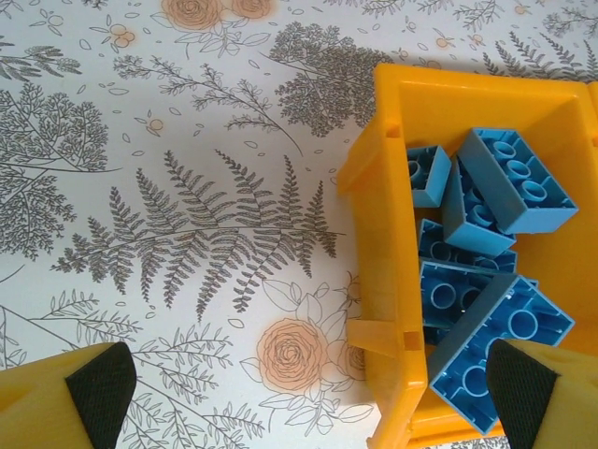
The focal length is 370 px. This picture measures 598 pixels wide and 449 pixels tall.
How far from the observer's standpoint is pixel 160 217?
0.692ft

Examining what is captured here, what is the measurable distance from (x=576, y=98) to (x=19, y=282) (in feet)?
1.003

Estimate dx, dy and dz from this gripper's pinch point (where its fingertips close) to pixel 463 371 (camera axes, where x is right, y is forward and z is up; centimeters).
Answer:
(6.7, 6.0, -2.8)

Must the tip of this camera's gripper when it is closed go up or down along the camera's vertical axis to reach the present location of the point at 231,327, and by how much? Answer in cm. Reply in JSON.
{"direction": "down", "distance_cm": 2.3}

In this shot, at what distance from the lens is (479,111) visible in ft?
0.646

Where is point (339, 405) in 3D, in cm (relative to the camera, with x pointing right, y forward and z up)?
(2.1, 20.4, -10.1)

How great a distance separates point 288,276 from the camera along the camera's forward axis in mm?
216

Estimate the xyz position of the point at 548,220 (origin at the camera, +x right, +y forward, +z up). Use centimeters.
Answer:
(12.5, 18.2, 0.2)

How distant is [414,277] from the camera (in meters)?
0.141

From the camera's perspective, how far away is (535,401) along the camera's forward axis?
0.246 feet

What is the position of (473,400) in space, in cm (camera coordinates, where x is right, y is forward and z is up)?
(7.4, 15.5, -7.6)

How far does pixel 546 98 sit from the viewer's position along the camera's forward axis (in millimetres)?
186

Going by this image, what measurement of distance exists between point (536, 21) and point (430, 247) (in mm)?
245

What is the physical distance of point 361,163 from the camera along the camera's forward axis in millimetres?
188

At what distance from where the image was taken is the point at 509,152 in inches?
8.21

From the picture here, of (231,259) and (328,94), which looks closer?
(231,259)

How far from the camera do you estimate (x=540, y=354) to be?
3.10 inches

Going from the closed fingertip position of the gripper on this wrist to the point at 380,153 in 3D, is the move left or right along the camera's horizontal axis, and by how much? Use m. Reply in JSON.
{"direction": "right", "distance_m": 0.033}

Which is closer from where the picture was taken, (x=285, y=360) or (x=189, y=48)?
(x=285, y=360)

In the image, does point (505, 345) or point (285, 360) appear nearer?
point (505, 345)

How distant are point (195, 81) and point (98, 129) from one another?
2.63 inches

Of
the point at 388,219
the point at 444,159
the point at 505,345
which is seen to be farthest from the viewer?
the point at 444,159

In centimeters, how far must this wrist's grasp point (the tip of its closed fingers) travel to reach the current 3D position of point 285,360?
11.9

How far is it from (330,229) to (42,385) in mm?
175

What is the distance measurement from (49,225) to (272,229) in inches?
4.87

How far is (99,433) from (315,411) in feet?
0.469

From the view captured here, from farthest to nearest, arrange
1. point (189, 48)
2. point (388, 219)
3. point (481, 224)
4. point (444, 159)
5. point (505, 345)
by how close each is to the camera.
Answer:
point (189, 48) → point (444, 159) → point (481, 224) → point (388, 219) → point (505, 345)
